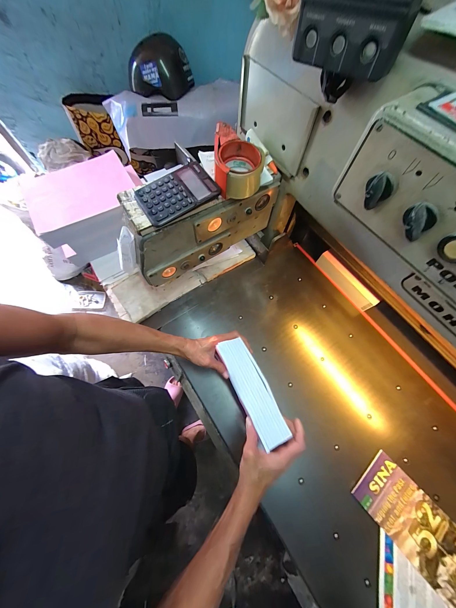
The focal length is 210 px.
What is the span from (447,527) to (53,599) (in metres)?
0.742

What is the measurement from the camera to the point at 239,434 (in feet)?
1.706

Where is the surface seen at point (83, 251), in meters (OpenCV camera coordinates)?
(-0.448, -0.163, 0.651)

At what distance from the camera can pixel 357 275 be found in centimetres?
63.7

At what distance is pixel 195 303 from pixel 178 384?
899 millimetres

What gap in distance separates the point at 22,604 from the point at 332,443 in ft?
1.882

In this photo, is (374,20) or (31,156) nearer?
(374,20)

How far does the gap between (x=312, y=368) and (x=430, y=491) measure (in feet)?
1.177

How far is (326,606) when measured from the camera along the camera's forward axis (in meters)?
0.408

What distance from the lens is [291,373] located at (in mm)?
578

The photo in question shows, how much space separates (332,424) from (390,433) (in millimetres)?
144

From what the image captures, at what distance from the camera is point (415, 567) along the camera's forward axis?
435 millimetres

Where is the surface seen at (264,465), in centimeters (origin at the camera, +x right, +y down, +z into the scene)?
(6.3, 27.9, 36.2)

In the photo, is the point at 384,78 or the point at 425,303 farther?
the point at 425,303

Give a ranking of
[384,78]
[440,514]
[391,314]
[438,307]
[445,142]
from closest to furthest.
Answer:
[445,142] < [384,78] < [438,307] < [440,514] < [391,314]

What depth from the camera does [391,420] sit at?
1.781ft

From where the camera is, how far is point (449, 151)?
20.5 cm

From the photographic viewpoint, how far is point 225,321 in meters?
0.642

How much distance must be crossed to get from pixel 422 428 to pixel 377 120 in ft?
2.268

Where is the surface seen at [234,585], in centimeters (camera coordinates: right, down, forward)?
(3.3, 140.1, 104.6)

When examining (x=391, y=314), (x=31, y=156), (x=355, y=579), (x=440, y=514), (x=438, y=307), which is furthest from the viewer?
(x=31, y=156)

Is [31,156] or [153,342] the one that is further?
[31,156]

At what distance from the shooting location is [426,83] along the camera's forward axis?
240 mm
